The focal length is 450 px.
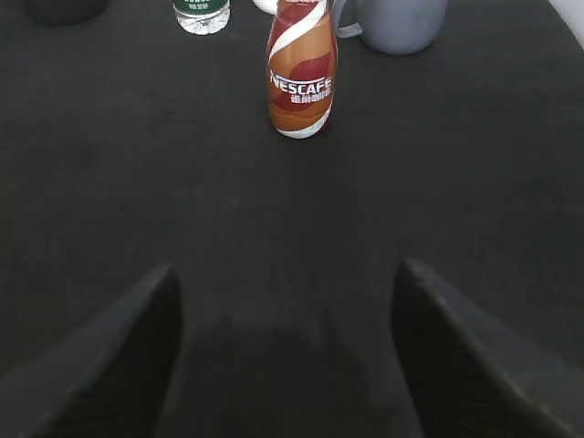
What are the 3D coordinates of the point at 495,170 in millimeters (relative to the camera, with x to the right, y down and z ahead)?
(155, -25, 346)

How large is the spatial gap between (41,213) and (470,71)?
1.244 feet

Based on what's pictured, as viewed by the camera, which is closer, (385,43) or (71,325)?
(71,325)

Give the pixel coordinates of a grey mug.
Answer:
[400, 20]

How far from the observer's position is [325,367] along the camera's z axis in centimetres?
25.9

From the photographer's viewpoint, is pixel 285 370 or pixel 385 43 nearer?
pixel 285 370

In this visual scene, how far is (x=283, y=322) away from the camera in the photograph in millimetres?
275

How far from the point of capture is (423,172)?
0.35m

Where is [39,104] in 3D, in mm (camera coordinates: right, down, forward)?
(-221, -85, 393)

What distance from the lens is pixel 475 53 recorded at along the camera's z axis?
43.4 centimetres

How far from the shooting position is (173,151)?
35.9 cm

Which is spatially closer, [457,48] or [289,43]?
[289,43]

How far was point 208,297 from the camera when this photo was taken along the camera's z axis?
0.28 metres

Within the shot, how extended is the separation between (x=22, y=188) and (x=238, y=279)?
0.602 feet

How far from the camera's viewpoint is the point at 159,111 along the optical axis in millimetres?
387

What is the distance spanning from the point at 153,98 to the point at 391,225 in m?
0.24

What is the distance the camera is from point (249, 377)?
0.26 m

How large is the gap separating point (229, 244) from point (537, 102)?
29.3 cm
